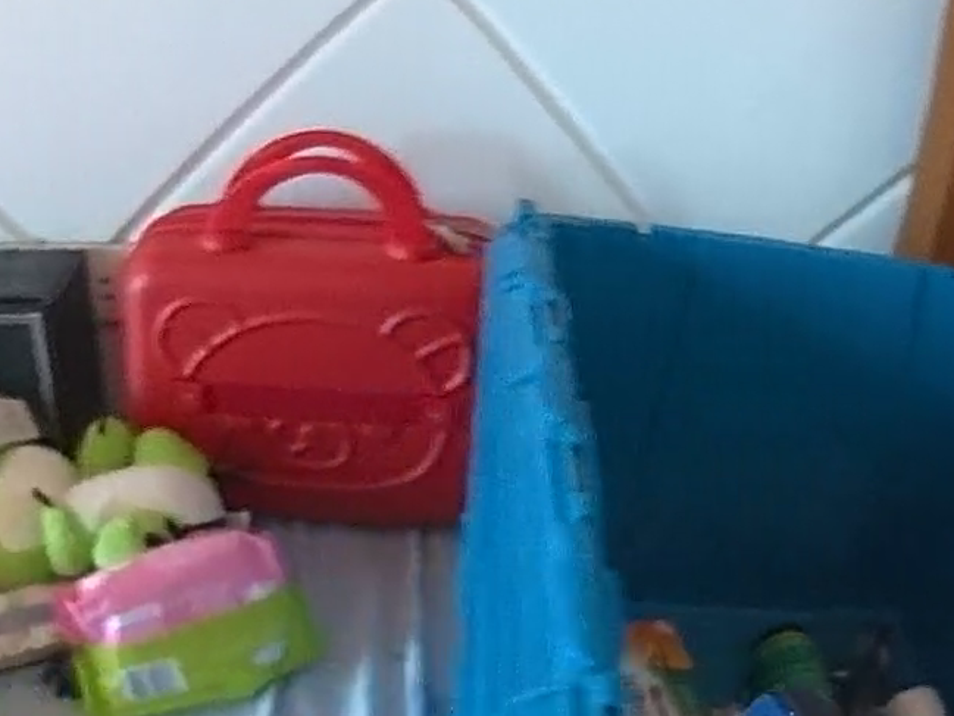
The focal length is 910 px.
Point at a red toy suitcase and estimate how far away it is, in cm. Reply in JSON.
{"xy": [307, 344], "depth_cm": 61.3}
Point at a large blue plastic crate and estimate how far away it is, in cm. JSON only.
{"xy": [716, 431], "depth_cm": 58.4}
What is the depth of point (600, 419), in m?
0.586
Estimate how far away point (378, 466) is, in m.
0.660
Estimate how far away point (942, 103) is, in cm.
60.4
